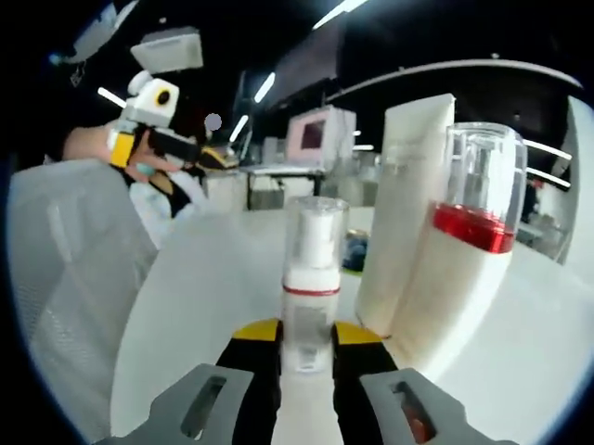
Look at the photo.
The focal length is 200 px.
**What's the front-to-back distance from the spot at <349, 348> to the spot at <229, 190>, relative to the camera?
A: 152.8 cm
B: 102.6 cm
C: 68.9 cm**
A

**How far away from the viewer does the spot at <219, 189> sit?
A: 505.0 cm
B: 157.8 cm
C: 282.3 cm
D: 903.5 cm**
B

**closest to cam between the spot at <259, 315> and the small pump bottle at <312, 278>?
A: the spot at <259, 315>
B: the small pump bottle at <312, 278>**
B

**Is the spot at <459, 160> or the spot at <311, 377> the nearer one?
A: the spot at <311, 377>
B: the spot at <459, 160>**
B

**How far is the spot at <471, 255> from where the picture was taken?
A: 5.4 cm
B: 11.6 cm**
A

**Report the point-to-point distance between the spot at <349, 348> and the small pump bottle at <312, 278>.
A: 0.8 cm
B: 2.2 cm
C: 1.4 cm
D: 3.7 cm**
D

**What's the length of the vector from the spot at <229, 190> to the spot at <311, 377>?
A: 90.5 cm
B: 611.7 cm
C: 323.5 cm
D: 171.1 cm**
D

